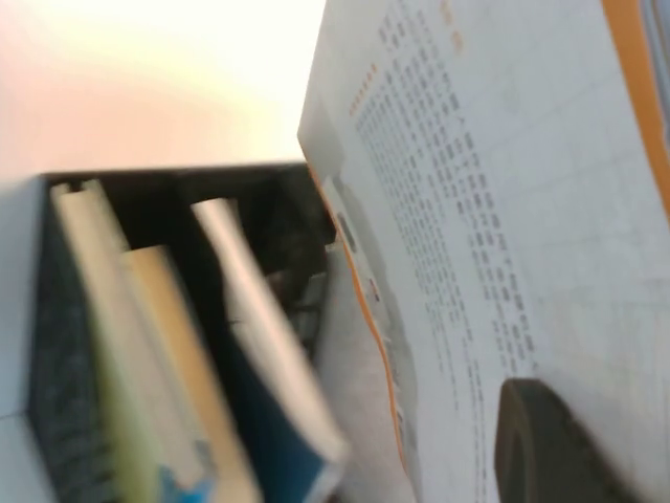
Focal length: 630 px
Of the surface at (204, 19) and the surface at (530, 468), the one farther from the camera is the surface at (204, 19).
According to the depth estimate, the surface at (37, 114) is 14.2 inches from the camera.
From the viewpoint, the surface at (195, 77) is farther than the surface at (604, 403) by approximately 12.3 inches.
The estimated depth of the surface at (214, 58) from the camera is 15.9 inches.
